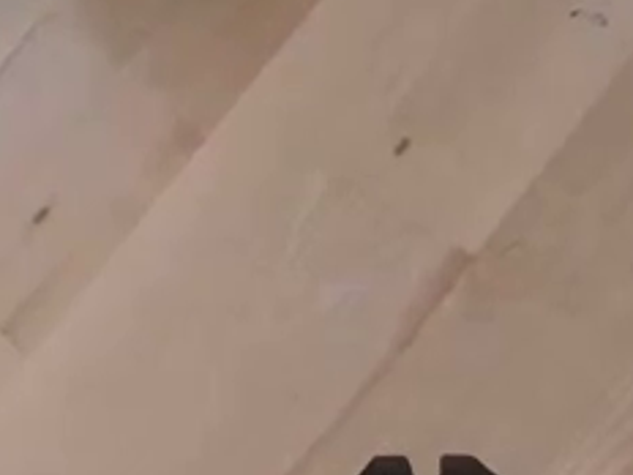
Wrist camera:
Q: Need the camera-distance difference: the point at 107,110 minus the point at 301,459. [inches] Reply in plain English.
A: 3.0 inches behind.
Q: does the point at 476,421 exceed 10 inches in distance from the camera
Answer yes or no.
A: no
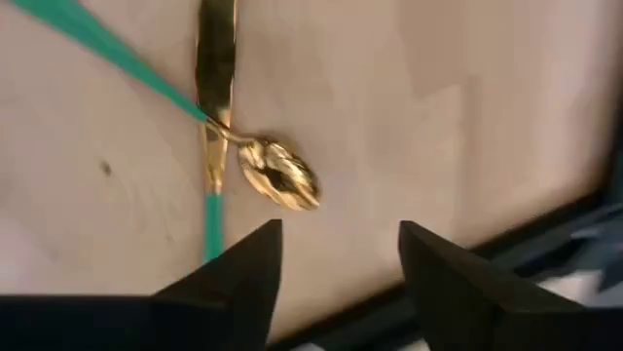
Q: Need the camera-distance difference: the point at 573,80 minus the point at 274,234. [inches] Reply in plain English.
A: 4.6 inches behind.
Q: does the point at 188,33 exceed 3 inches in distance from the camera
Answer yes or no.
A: yes
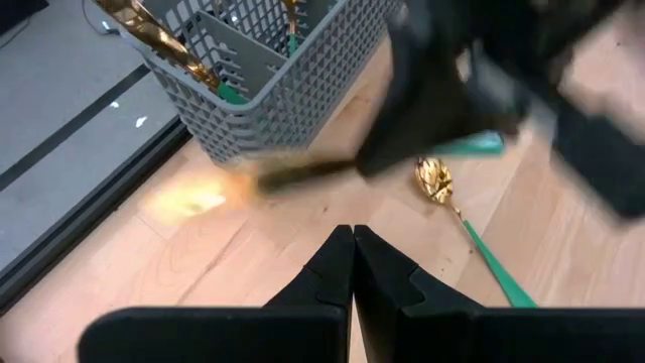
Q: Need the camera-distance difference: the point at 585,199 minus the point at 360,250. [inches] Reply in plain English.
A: 9.0 inches behind.
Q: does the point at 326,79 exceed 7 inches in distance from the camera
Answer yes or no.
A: yes
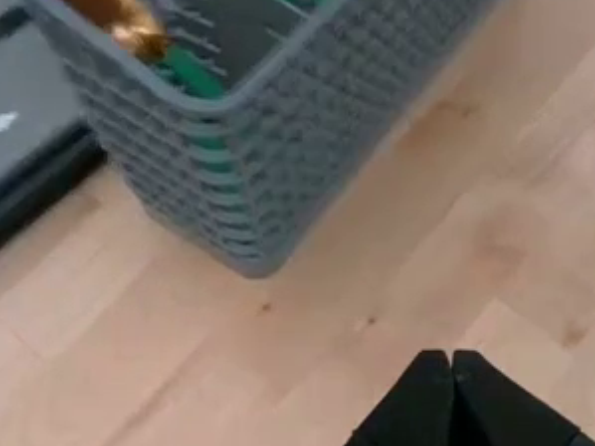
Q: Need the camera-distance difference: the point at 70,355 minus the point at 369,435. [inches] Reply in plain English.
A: 9.8 inches behind.
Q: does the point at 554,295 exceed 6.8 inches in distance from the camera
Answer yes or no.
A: yes
